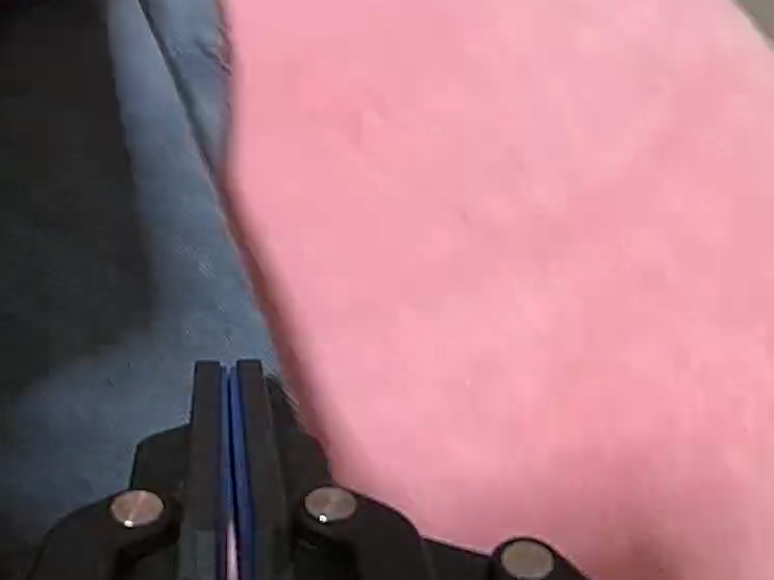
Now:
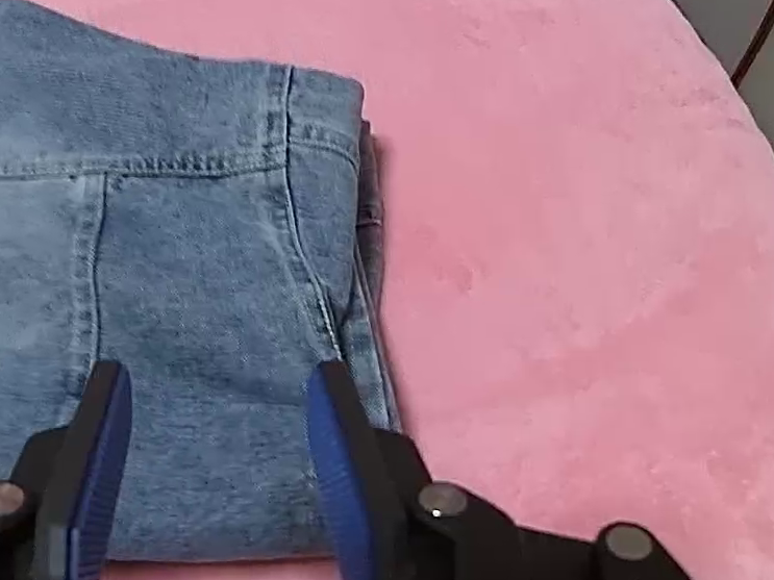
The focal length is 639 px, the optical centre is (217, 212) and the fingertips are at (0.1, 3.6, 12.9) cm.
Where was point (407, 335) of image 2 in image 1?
[281, 206]
